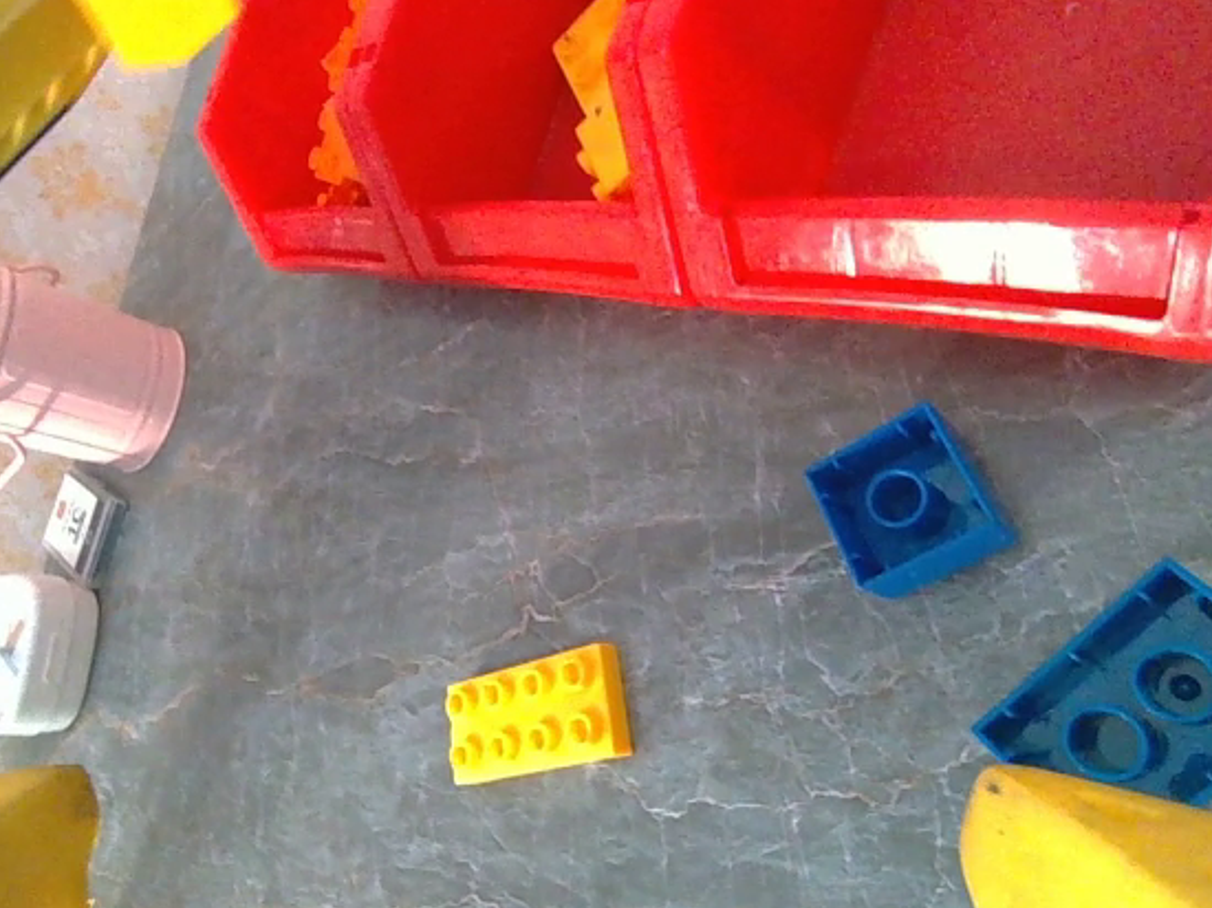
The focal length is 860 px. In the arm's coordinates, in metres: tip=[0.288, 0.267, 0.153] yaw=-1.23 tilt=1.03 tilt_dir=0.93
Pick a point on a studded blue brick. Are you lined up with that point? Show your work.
Studded blue brick: pixel (1124, 706)
Going straight down, the gripper lands at: (953, 796)
Offset right in the picture: about 0.039 m
Offset up in the picture: about 0.016 m
Picture right, in the arm's axes = (cos(yaw), sin(yaw)) = (cos(-1.23), sin(-1.23)) = (0.334, -0.942)
Picture up, in the arm's axes = (-sin(yaw), cos(yaw)) = (0.942, 0.334)
Move = offset right * picture right + offset up * picture up = 0.039 * (0.334, -0.942) + 0.016 * (0.942, 0.334) = (0.028, -0.031) m
New position = tip + move = (0.288, 0.267) + (0.028, -0.031) = (0.316, 0.236) m
Length of the move = sqrt(0.028^2 + (-0.031)^2) = 0.042 m
Lined up (within 0.02 m)? 0.042 >= 0.02, so no
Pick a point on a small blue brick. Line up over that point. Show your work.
Small blue brick: pixel (909, 507)
Going straight down, the gripper lands at: (953, 796)
Offset right in the picture: about 0.005 m (as if seen from straight overhead; perspective puts the point's pixel left of the landing spot)
Offset up in the picture: about 0.063 m
Picture right, in the arm's axes = (cos(yaw), sin(yaw)) = (cos(-1.23), sin(-1.23)) = (0.334, -0.942)
Picture up, in the arm's axes = (-sin(yaw), cos(yaw)) = (0.942, 0.334)
Move = offset right * picture right + offset up * picture up = 0.005 * (0.334, -0.942) + 0.063 * (0.942, 0.334) = (0.061, 0.016) m
New position = tip + move = (0.288, 0.267) + (0.061, 0.016) = (0.349, 0.283) m
Length of the move = sqrt(0.061^2 + 0.016^2) = 0.063 m
Lined up to begin with (within 0.02 m)? 0.063 >= 0.02, so no
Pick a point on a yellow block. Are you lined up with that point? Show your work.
Yellow block: pixel (552, 712)
Going straight down, the gripper lands at: (953, 796)
Offset right in the picture: about -0.106 m
Offset up in the picture: about 0.025 m
Picture right, in the arm's axes = (cos(yaw), sin(yaw)) = (cos(-1.23), sin(-1.23)) = (0.334, -0.942)
Picture up, in the arm's axes = (-sin(yaw), cos(yaw)) = (0.942, 0.334)
Move = offset right * picture right + offset up * picture up = -0.106 * (0.334, -0.942) + 0.025 * (0.942, 0.334) = (-0.012, 0.108) m
New position = tip + move = (0.288, 0.267) + (-0.012, 0.108) = (0.276, 0.375) m
Length of the move = sqrt((-0.012)^2 + 0.108^2) = 0.109 m
Lined up (within 0.02 m)? 0.109 >= 0.02, so no
